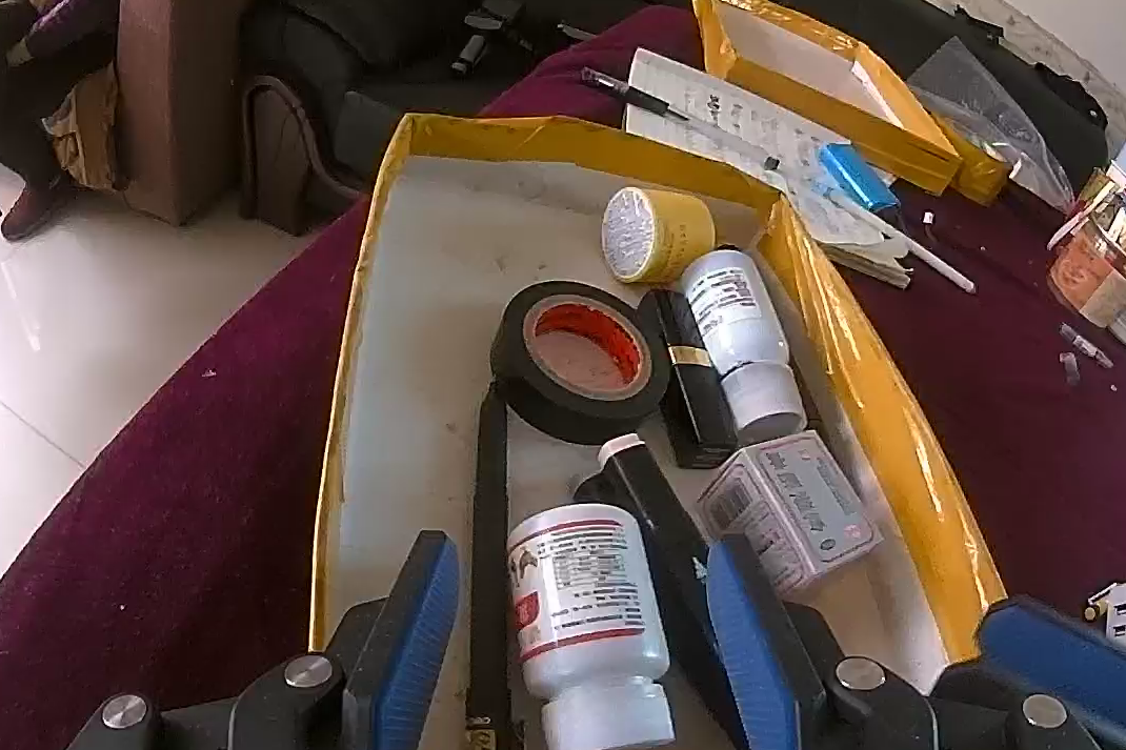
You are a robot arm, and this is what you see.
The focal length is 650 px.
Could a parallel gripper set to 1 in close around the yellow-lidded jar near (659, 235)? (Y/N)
N.

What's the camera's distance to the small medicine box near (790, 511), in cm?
About 17.7 cm from the camera.

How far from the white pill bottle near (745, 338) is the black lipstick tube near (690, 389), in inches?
Around 1.2 in.

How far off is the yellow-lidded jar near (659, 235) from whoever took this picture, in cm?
Maybe 24.8 cm.

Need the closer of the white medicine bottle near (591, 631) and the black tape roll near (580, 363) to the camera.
The white medicine bottle is nearer.

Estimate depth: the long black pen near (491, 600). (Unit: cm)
The long black pen near (491, 600) sits about 16.0 cm away.

